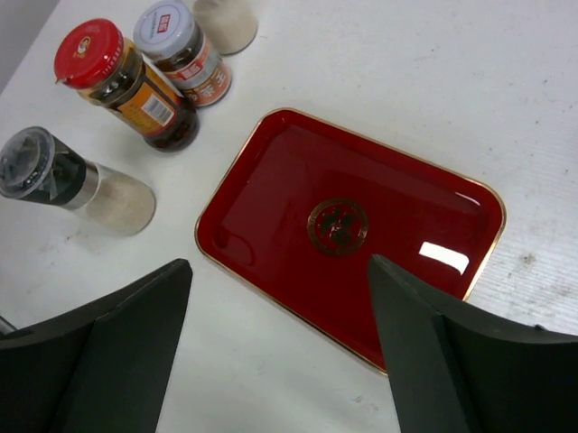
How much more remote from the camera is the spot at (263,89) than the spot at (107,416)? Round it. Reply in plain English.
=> Something like 0.31 metres.
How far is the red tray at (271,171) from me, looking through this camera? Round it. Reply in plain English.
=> It's about 0.36 metres away.
